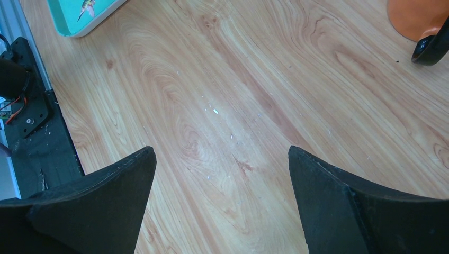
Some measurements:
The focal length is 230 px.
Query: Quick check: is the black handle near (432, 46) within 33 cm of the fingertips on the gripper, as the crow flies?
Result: yes
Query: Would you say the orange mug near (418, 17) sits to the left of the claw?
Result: no
